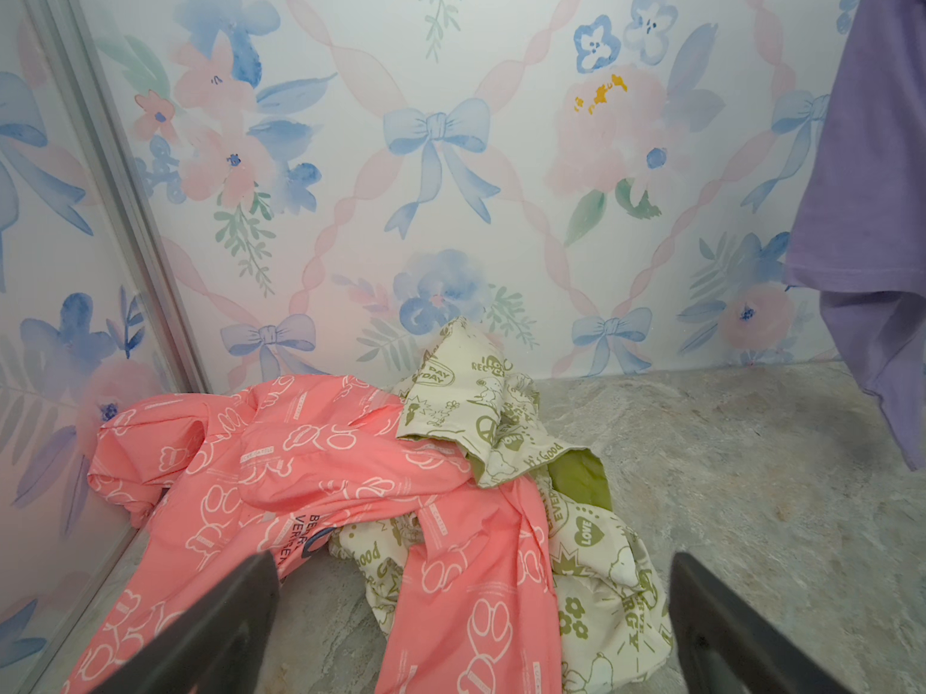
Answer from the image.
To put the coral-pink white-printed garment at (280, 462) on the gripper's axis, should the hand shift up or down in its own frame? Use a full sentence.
In the gripper frame, pointing straight at the coral-pink white-printed garment at (280, 462) requires the gripper to move down.
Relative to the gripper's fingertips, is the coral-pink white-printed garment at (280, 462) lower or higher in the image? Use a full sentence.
In the image, the coral-pink white-printed garment at (280, 462) appears higher than the gripper's fingertips.
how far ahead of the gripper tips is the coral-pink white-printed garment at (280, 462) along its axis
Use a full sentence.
Depth-wise, along the approach, the coral-pink white-printed garment at (280, 462) lies in front of the fingers by 22 cm.
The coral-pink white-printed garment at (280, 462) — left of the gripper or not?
Yes
